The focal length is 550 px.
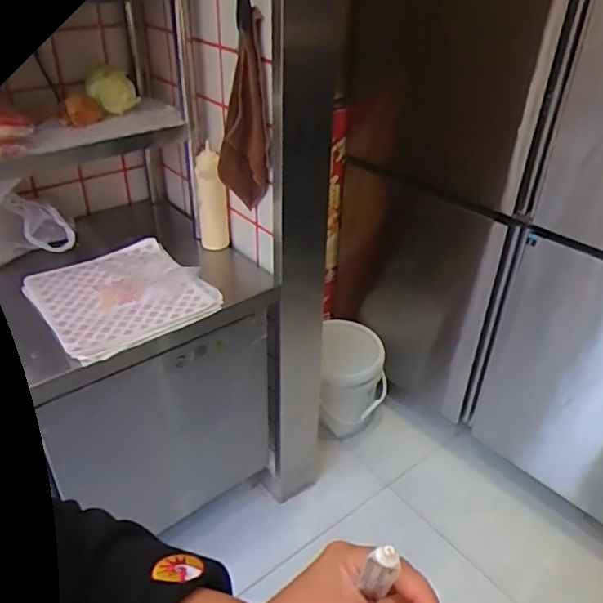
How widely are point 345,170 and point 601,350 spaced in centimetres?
165.0

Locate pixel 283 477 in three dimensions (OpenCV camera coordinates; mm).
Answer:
(-54, 515, 1610)

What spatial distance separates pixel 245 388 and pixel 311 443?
0.409 m

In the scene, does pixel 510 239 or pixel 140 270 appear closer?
pixel 140 270

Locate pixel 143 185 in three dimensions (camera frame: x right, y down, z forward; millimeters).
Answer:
(-461, -340, 1605)

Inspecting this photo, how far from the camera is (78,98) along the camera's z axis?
4.192 feet

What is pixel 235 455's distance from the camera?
59.97 inches

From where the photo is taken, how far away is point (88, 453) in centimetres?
114.3

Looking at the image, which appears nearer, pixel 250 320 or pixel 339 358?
pixel 250 320

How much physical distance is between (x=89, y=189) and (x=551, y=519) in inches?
64.44

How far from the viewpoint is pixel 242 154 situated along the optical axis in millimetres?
1132

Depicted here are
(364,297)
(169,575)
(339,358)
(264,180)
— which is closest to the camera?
(169,575)

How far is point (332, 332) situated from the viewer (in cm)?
180.2

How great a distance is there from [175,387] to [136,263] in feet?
0.989

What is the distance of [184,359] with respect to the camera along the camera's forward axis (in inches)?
46.27

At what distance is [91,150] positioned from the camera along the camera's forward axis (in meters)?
1.131

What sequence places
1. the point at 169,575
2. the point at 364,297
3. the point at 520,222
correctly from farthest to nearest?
the point at 364,297
the point at 520,222
the point at 169,575

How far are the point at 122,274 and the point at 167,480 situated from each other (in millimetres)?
527

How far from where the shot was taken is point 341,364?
170.9 centimetres

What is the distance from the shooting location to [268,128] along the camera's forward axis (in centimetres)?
109.3

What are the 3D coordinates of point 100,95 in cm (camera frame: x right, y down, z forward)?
(-46.2, -47.5, 126.7)

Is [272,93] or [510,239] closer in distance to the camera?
[272,93]

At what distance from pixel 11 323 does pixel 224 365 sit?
456 millimetres
